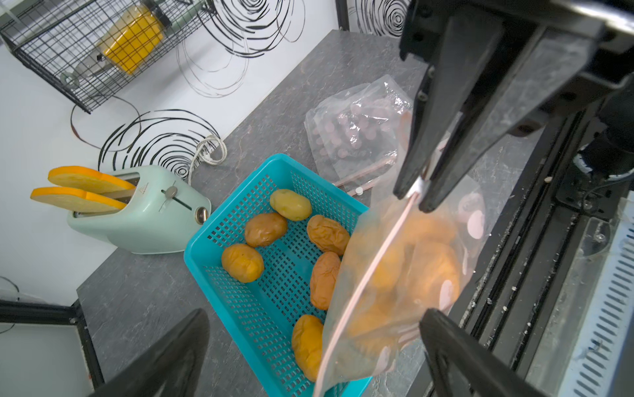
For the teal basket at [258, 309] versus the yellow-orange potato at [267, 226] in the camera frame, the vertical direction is down.
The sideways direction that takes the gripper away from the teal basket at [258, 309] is right.
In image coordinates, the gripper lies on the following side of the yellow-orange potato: right.
